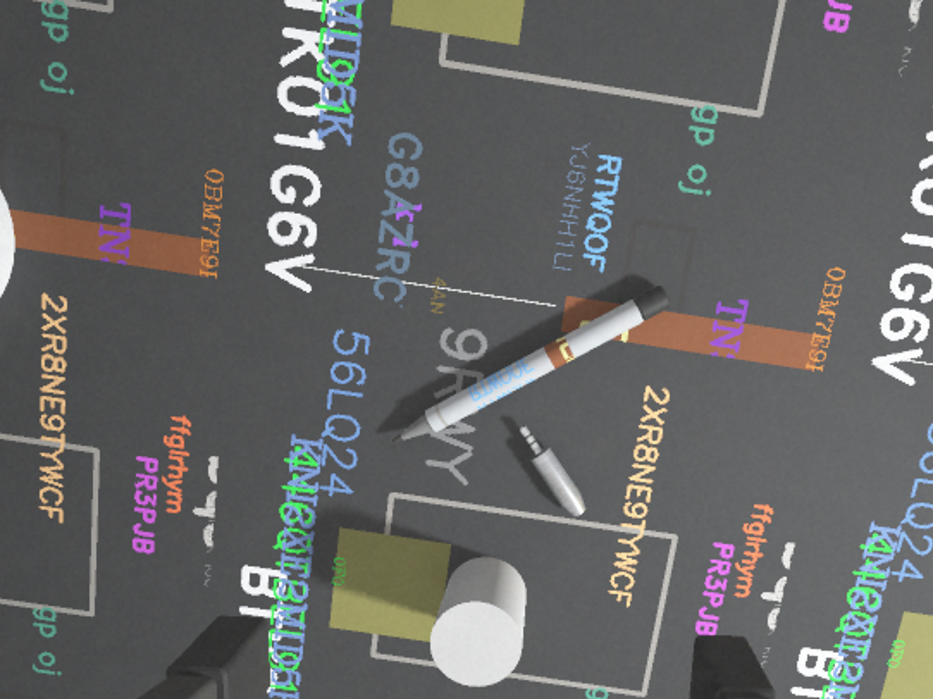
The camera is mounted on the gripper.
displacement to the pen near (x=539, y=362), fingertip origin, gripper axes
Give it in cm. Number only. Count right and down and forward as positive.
(0.9, -3.5, 17.0)

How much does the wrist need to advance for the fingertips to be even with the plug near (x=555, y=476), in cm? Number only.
17.0

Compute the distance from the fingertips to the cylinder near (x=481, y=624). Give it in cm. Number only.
15.0

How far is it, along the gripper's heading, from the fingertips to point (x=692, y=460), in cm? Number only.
18.0

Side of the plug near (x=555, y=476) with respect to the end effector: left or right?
right

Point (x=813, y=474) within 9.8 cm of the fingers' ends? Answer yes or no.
no

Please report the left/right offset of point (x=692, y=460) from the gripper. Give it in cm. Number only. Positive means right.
7.7

